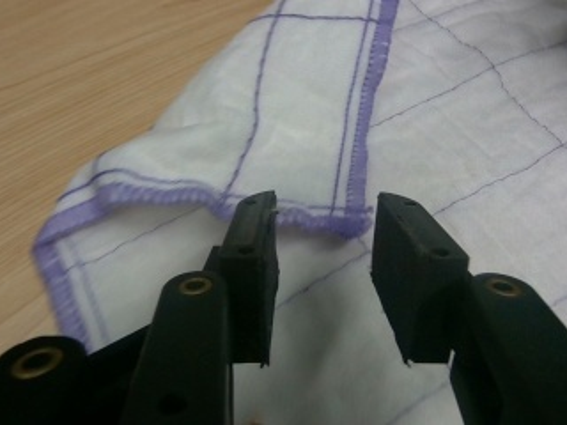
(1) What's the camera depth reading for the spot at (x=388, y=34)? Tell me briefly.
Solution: The depth at the spot at (x=388, y=34) is 17.8 cm.
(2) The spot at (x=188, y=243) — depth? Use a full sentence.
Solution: Seen from the camera, the spot at (x=188, y=243) lies at a depth of 12.1 cm.
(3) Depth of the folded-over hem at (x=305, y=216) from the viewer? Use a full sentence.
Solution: The photo places the folded-over hem at (x=305, y=216) at a depth of 13.3 cm.
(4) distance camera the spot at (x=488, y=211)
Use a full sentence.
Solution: From where the picture was taken, the spot at (x=488, y=211) is about 13.9 cm away.
